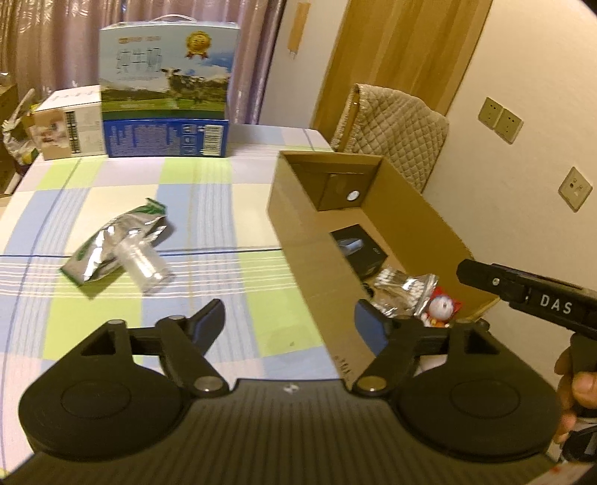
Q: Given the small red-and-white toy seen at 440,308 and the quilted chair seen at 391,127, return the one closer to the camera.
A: The small red-and-white toy
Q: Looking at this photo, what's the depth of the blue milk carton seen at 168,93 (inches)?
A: 18.0 in
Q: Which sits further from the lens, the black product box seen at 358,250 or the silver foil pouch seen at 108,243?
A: The black product box
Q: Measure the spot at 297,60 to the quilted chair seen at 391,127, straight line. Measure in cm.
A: 46.2 cm
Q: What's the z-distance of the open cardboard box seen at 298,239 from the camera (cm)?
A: 38.1 cm
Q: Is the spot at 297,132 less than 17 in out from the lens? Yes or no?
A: No
